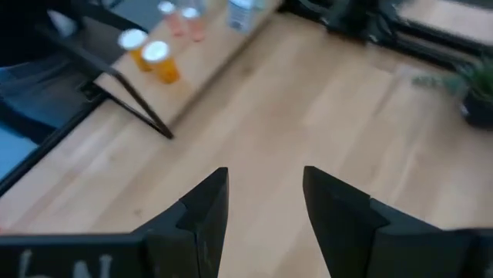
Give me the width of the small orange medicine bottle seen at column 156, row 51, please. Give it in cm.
Just about 4.0 cm.
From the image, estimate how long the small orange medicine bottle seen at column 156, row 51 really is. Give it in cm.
It's 7.4 cm long.
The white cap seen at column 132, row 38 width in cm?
Maybe 4.9 cm.
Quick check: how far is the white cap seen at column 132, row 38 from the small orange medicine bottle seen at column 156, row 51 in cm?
They're about 5.2 cm apart.
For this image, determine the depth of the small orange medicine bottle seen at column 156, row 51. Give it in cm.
The depth is 42.3 cm.
